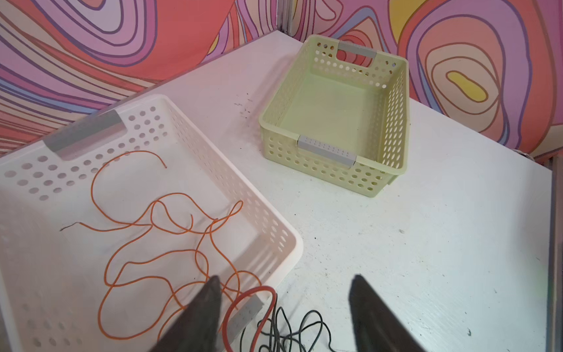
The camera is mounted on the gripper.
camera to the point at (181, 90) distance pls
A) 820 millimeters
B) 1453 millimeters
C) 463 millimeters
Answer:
C)
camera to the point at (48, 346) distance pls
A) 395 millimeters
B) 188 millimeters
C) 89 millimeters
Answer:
B)
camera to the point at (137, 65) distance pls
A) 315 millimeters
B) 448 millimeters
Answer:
B)
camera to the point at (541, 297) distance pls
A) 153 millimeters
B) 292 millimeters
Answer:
B)
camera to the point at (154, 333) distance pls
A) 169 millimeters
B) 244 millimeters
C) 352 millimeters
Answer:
B)
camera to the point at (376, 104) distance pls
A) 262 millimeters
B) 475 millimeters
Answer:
B)
